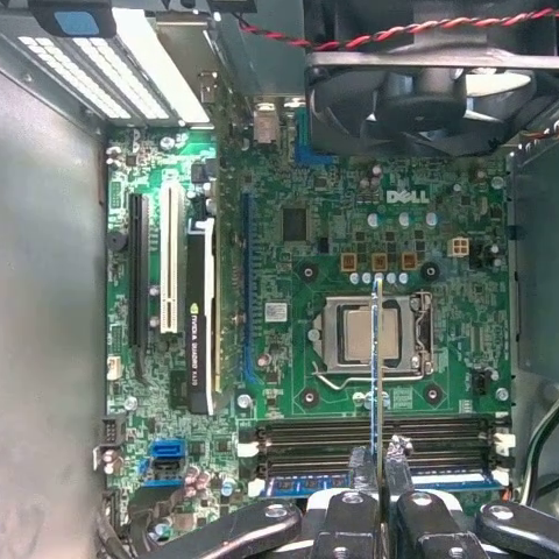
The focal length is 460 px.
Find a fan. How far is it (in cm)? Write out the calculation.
Pixel: (422, 111)
Endpoints: (312, 111), (538, 111)
Span in the image = 538 - 312 = 226 px
Actual span ≈ 9.3 cm
Distance = focal length * actual span / span in the image = 460 * 9.3 / 226 = 18.9 cm
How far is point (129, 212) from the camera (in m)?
0.265
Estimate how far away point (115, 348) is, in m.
0.270
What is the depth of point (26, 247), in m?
0.205
